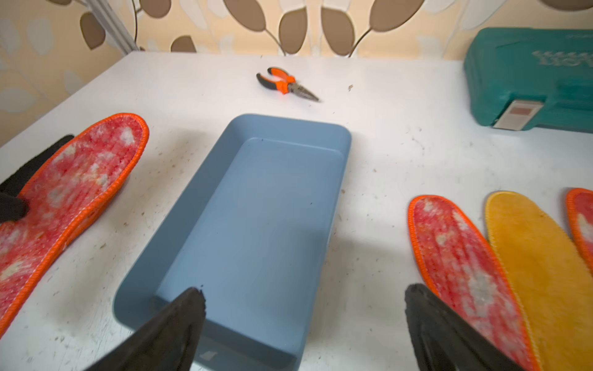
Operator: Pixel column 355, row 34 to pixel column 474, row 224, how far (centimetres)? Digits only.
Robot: 41.1
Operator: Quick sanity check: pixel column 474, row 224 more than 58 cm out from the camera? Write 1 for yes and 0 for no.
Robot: 0
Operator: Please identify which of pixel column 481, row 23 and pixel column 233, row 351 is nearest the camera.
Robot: pixel column 233, row 351
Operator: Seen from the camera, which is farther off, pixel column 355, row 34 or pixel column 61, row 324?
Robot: pixel column 355, row 34
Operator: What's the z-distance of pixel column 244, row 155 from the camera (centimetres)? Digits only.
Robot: 33.2
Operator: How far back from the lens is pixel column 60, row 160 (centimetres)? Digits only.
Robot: 23.6
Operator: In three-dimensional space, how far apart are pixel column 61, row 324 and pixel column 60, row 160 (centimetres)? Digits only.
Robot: 16.7
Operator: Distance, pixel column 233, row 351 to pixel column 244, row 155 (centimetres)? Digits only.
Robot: 23.3
